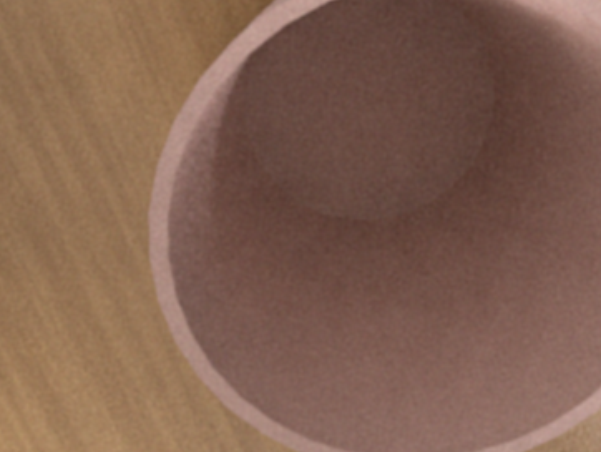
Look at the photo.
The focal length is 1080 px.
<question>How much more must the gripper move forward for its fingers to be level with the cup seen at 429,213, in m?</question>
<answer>0.131 meters</answer>
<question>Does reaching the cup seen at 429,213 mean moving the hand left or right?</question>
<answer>right</answer>
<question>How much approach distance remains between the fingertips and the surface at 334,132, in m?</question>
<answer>0.134 meters</answer>
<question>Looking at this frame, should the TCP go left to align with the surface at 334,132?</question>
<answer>no</answer>
